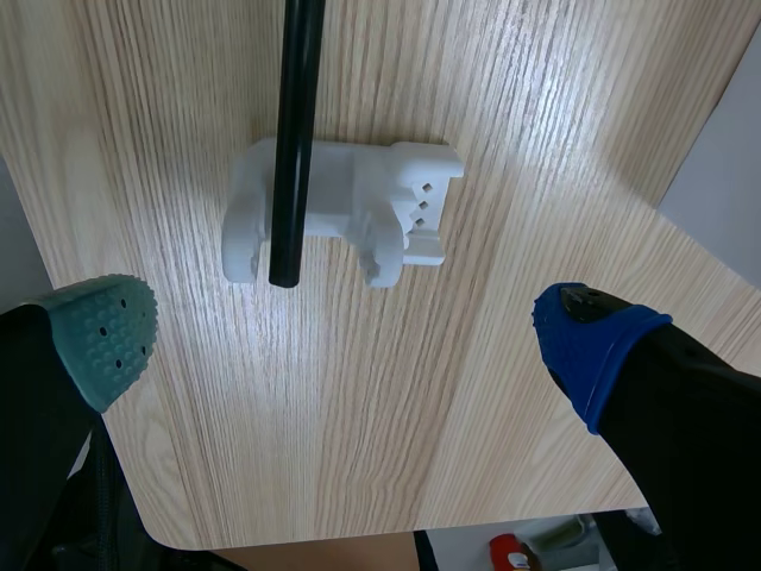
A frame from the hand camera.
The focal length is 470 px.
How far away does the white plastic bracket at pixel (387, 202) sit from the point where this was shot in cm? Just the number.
16.6
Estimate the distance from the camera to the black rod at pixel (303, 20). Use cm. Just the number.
13.3
